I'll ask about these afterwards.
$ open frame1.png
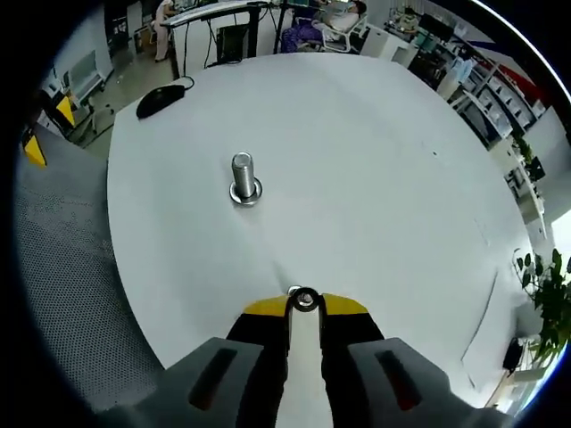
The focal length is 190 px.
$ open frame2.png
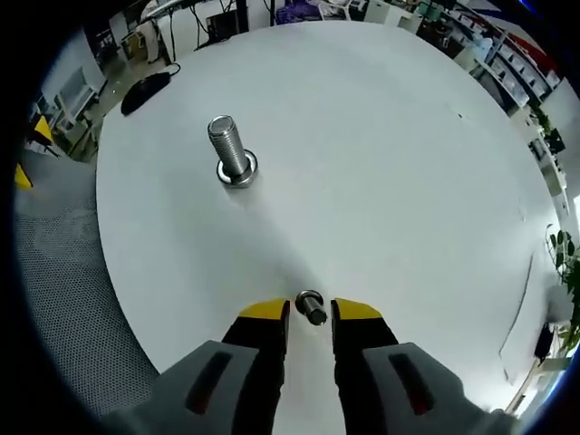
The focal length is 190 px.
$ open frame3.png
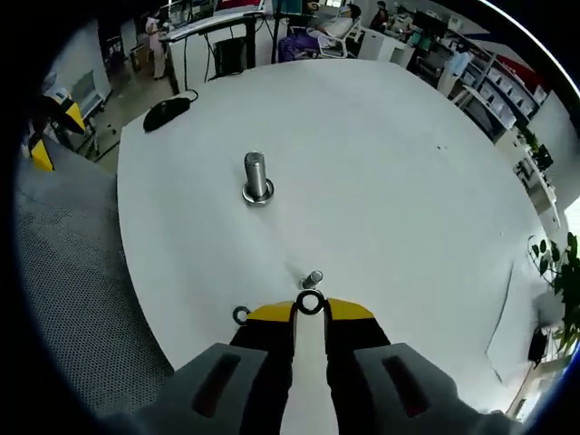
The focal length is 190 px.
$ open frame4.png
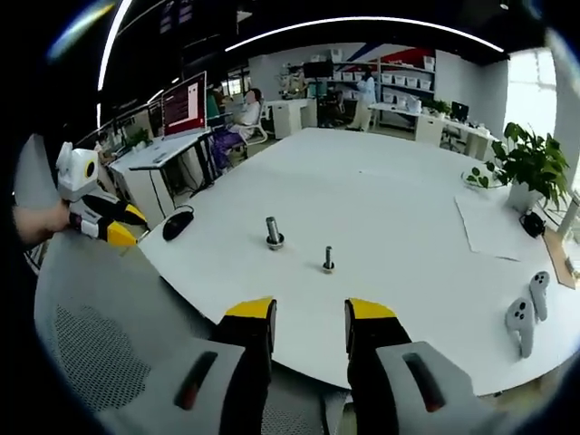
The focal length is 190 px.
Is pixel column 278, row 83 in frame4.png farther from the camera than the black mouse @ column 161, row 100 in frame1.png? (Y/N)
Y.
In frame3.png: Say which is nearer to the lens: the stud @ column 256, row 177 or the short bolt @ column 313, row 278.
short bolt
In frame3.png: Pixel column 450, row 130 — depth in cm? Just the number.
39.6
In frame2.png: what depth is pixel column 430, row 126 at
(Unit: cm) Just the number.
20.8
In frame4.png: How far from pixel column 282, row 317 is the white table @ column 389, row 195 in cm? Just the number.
42.4
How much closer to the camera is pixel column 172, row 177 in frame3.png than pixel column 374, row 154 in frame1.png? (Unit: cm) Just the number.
5.5
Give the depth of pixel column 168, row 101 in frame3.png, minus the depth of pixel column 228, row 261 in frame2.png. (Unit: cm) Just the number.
13.0
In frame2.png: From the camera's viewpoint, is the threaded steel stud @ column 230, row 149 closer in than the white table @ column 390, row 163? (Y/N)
Y.
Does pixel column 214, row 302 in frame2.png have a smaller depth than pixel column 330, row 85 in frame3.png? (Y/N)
Y.
